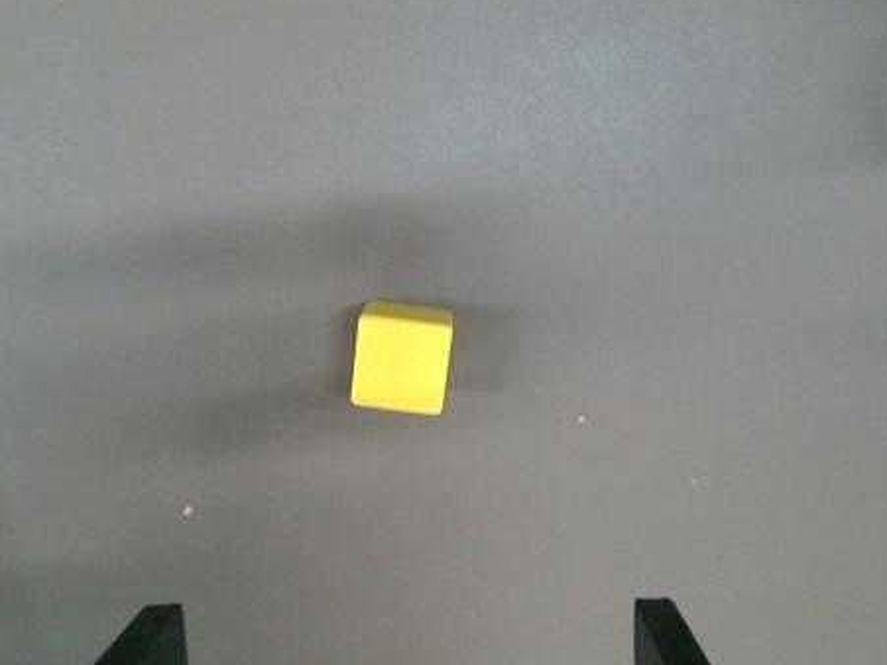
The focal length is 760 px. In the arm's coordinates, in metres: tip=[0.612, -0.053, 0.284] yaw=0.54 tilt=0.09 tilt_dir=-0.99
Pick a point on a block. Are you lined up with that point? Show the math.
Block: pixel (402, 339)
Going straight down, the gripper lands at: (434, 358)
Error right in the picture ≈ -0.017 m
Error up in the picture ≈ 0.010 m
Picture right, in the arm's axes = (cos(yaw), sin(yaw)) = (cos(0.54), sin(0.54)) = (0.858, 0.514)
Picture up, in the arm's axes = (-sin(yaw), cos(yaw)) = (-0.514, 0.858)
Move = error right · picture right + error up · picture up = -0.017 · (0.858, 0.514) + 0.010 · (-0.514, 0.858) = (-0.020, 0.000) m
Goal = tip + move = (0.612, -0.053) + (-0.020, 0.000) = (0.592, -0.053) m
Distance to move = √((-0.020)² + 0.000²) = 0.02000 m
Lined up (within 0.02 m)? 0.02000 ≥ 0.02, so no
